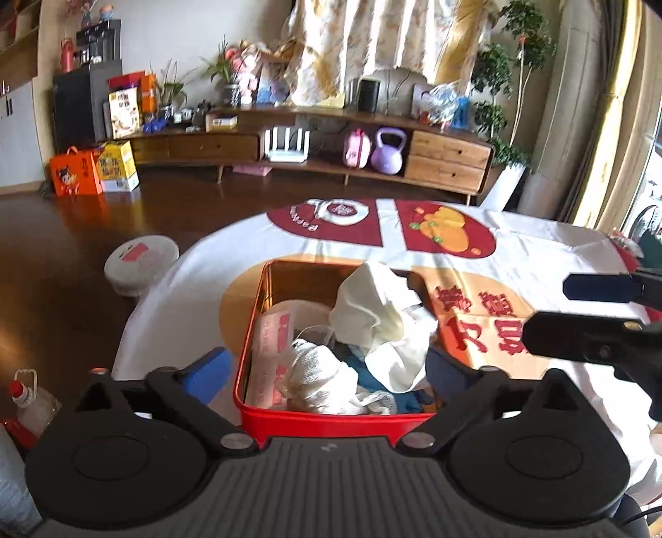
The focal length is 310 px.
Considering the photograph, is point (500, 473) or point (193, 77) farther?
point (193, 77)

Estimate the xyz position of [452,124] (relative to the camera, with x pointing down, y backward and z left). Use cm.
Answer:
(-98.4, -172.6, -80.9)

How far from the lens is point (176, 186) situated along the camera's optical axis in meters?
1.73

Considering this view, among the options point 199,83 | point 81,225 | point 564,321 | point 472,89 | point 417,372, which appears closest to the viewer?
point 564,321

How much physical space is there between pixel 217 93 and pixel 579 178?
2380 mm

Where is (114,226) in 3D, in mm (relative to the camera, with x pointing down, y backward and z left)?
(-267, -1375, 1154)

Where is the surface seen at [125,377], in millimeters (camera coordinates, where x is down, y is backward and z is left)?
(108, -266, 216)

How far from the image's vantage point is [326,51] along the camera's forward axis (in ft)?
4.75

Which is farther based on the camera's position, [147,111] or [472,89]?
[147,111]

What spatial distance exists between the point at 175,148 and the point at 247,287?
166.6 centimetres

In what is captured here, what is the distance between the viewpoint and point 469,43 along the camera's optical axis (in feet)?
4.39

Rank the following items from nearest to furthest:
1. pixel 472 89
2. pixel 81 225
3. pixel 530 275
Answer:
pixel 530 275, pixel 81 225, pixel 472 89

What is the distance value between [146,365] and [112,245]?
4.338 feet

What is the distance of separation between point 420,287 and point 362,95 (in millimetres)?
1717

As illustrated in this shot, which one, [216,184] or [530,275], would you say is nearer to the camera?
[530,275]

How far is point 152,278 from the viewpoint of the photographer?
82.8 cm

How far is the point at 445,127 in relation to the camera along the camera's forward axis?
1621 mm

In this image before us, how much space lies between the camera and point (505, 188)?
1.71 meters

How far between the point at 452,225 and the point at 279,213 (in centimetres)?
34.6

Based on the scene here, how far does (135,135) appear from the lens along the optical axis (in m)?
1.54

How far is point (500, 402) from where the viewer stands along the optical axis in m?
0.08

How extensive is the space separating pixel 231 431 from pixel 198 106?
2078 millimetres

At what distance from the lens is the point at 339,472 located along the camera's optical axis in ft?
0.16
